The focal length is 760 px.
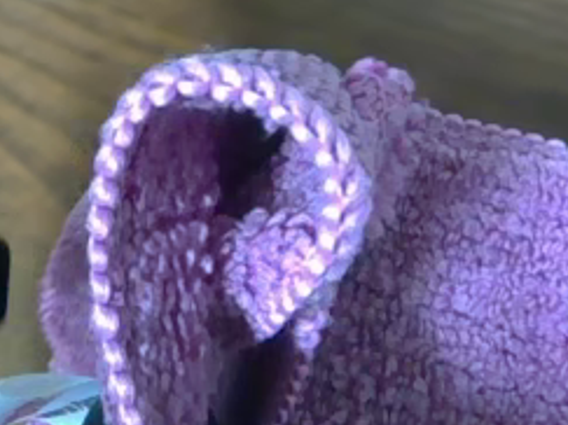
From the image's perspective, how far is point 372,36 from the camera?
19.7 cm

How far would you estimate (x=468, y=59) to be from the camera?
0.188 meters

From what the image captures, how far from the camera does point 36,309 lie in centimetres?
18.7

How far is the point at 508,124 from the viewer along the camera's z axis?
7.02 inches

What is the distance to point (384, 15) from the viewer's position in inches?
7.84

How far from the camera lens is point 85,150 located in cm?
20.4

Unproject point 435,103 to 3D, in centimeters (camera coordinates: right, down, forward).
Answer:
(3.4, -2.5, 18.4)

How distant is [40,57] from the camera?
8.77 inches

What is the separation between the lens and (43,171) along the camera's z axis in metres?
0.204

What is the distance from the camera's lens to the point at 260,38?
0.205m

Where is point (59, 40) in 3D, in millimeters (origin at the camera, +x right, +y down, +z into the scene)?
(-69, -53, 224)

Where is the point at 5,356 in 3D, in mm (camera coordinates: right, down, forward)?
(-70, 37, 183)
